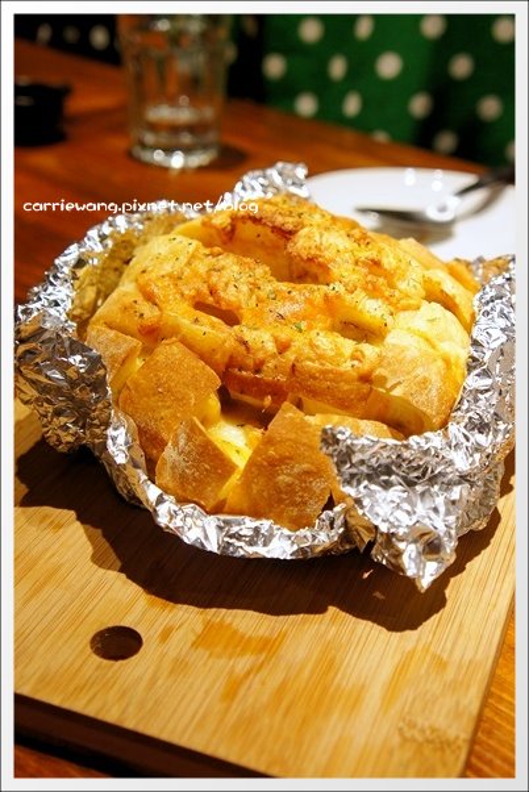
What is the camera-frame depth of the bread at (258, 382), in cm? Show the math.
Opposite edges: (85, 340), (471, 340)
Real size across the view ≈ 15.0 cm
Size in pixels = 471 - 85 = 386 px
Focal length ≈ 990 px
Depth = focal length * real size / size in pixels = 990 * 15.0 / 386 = 38.5 cm
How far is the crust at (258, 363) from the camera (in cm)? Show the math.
Opposite edges: (85, 336), (471, 336)
Real size across the view ≈ 15.0 cm
Size in pixels = 471 - 85 = 386 px
Depth = focal length * real size / size in pixels = 990 * 15.0 / 386 = 38.5 cm
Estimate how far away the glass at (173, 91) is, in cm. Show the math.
Opposite edges: (173, 14), (173, 169)
Real size across the view ≈ 10.7 cm
Size in pixels = 169 - 14 = 155 px
Depth = focal length * real size / size in pixels = 990 * 10.7 / 155 = 68.3 cm
